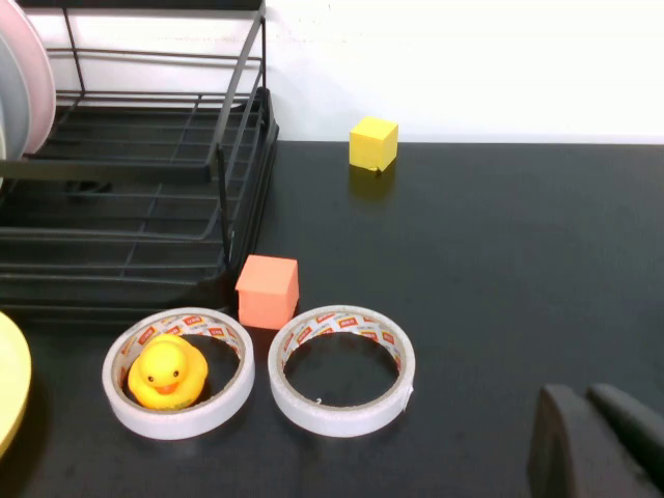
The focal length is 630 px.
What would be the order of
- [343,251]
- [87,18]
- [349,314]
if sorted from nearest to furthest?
[349,314] < [343,251] < [87,18]

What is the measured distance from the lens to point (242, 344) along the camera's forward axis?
414mm

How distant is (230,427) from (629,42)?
1.710 feet

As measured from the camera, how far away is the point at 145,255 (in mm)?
480

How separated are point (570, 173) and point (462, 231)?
5.99 inches

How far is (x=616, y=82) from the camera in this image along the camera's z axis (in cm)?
63.8

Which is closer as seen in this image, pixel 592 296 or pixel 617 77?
pixel 592 296

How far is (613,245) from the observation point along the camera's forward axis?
20.90 inches

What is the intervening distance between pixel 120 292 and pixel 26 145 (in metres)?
0.17

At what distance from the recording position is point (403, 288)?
19.00 inches

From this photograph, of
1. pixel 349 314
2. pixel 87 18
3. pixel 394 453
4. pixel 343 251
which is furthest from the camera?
pixel 87 18

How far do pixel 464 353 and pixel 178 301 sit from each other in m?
0.20

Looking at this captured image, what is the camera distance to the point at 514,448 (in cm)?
37.8

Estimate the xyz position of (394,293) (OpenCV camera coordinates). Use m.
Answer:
(0.049, 0.023, 0.479)

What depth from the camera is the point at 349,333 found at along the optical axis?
443 millimetres

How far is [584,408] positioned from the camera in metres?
0.10

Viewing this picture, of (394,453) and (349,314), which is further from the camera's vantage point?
(349,314)

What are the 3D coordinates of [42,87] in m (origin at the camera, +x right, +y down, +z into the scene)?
(-0.232, -0.141, 0.512)

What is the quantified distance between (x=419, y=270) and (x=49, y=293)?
27.5cm

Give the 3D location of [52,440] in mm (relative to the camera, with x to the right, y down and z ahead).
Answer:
(-164, 105, 375)

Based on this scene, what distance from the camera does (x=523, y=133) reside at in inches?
26.56

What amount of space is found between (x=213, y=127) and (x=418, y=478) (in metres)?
0.42

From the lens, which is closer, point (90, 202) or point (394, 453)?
point (394, 453)
